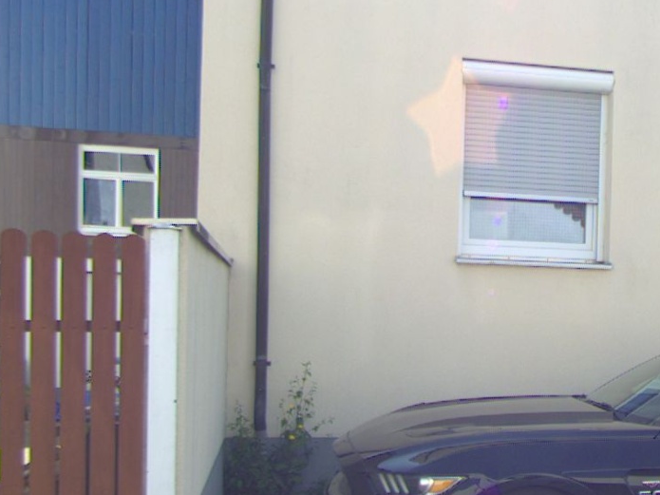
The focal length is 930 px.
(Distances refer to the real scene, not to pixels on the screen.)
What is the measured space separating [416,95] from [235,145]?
4.25ft

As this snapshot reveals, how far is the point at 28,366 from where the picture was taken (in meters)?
3.49

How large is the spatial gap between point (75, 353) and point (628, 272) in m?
4.42

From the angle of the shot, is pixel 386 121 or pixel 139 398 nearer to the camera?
pixel 139 398

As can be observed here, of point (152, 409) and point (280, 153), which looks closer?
point (152, 409)

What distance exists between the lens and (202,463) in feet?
17.3

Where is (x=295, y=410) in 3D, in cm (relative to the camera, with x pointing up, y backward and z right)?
(-109, -657, -22)

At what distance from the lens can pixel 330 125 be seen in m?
6.67

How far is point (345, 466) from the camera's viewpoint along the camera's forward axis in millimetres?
6506

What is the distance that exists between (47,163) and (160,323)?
1341 centimetres

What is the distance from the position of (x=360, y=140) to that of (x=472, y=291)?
1.28 metres

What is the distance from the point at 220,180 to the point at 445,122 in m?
1.60

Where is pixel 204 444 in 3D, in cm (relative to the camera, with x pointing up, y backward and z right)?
(-110, -556, -71)

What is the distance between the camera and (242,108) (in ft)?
21.8

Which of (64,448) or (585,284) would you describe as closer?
(64,448)

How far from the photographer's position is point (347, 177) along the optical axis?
6.66m

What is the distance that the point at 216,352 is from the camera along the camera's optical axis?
6.51 meters

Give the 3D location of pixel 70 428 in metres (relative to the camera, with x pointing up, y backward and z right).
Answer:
(-0.63, -3.52, -0.91)

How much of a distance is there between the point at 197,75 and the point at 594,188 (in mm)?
2928

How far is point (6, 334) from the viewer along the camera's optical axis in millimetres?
3526

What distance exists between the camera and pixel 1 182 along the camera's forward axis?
16.3 m
